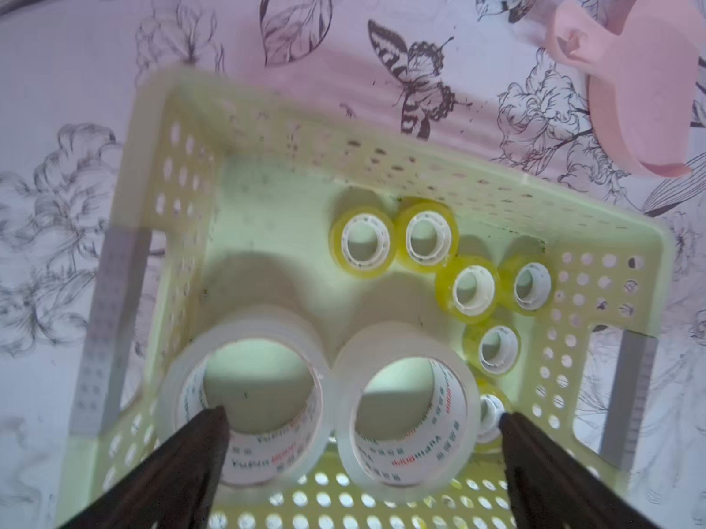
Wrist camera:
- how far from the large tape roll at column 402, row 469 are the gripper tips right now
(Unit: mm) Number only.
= 135
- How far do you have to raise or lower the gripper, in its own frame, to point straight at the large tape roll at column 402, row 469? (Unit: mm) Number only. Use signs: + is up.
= -120
